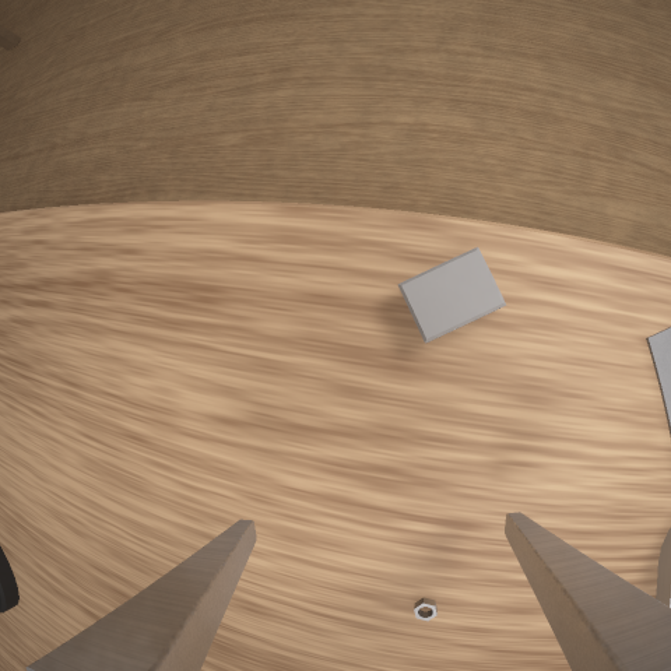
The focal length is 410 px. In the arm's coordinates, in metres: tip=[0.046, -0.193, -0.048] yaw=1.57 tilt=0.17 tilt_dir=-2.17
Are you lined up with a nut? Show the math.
Nut: pixel (425, 614)
Spot straight below the gripper: (391, 496)
Error right in the image: about 0.015 m
Error up in the image: about -0.060 m
Image right, in the arm's axes = (cos(yaw), sin(yaw)) = (cos(1.57), sin(1.57)) = (0.001, 1.000)
Image up, in the arm's axes = (-sin(yaw), cos(yaw)) = (-1.000, 0.001)
Move = error right * image right + error up * image up = 0.015 * (0.001, 1.000) + (-0.060) * (-1.000, 0.001) = (0.060, 0.015) m
Goal = tip + move = (0.046, -0.193) + (0.060, 0.015) = (0.106, -0.178) m
Distance to move = sqrt(0.060^2 + 0.015^2) = 0.062 m
Lined up (within 0.02 m)? 0.062 >= 0.02, so no
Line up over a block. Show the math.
Block: pixel (452, 295)
Spot straight below the gripper: (391, 496)
Error right in the image: about 0.026 m
Error up in the image: about 0.081 m
Image right, in the arm's axes = (cos(yaw), sin(yaw)) = (cos(1.57), sin(1.57)) = (0.001, 1.000)
Image up, in the arm's axes = (-sin(yaw), cos(yaw)) = (-1.000, 0.001)
Move = error right * image right + error up * image up = 0.026 * (0.001, 1.000) + 0.081 * (-1.000, 0.001) = (-0.081, 0.026) m
Goal = tip + move = (0.046, -0.193) + (-0.081, 0.026) = (-0.035, -0.167) m
Distance to move = sqrt((-0.081)^2 + 0.026^2) = 0.085 m
Already lined up (within 0.02 m)? 0.085 >= 0.02, so no
